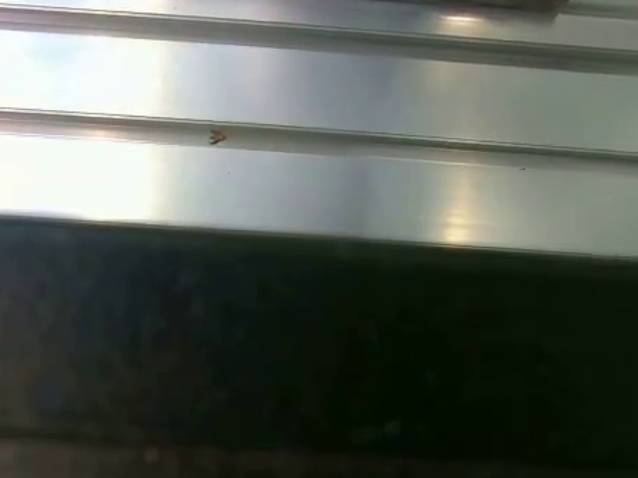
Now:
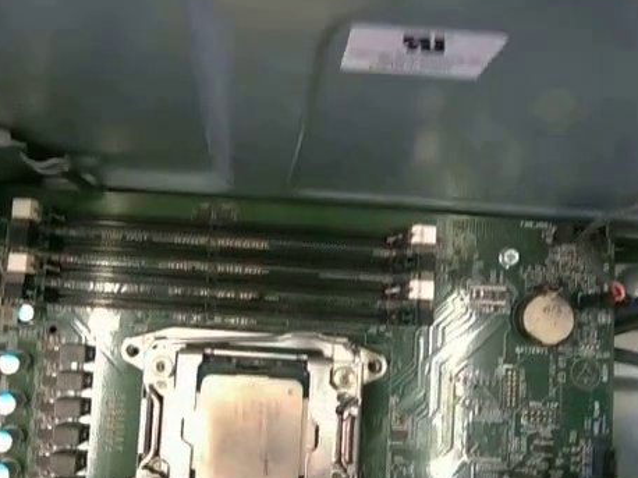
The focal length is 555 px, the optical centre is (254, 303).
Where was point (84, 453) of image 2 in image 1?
out of view
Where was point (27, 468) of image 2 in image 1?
out of view
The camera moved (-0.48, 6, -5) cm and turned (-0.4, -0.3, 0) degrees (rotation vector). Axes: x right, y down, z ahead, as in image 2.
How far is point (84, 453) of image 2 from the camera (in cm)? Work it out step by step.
Match in image 1: out of view, so can't triangulate
Depth ≈ 21.0 cm
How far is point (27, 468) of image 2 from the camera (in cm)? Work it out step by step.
Match in image 1: out of view, so can't triangulate
Depth ≈ 21.0 cm
